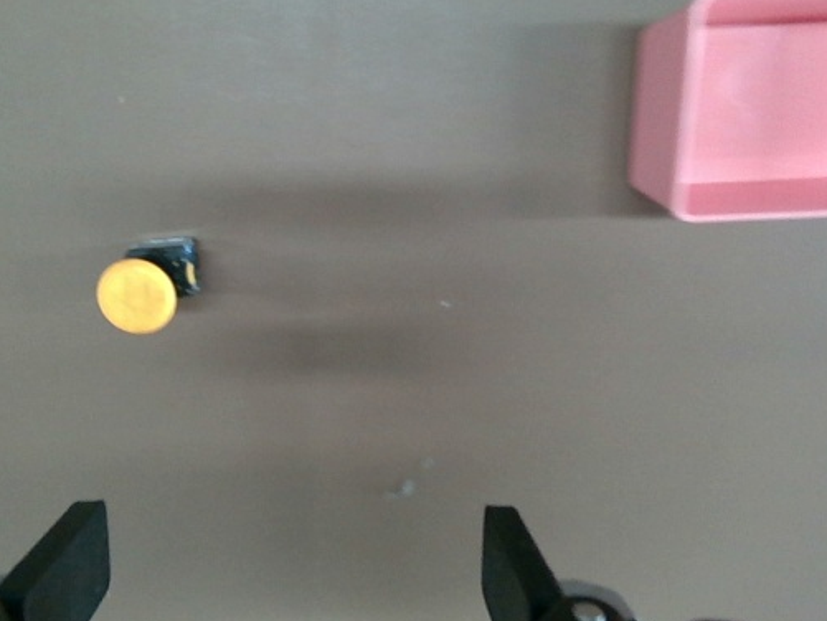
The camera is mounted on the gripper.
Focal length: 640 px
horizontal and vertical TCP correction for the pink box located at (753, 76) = 254 mm right and 160 mm up
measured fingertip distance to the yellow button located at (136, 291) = 191 mm
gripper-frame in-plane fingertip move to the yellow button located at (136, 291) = 92 mm left and 41 mm up
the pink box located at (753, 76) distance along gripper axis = 227 mm
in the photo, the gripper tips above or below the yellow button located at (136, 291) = below
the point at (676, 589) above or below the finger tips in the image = below
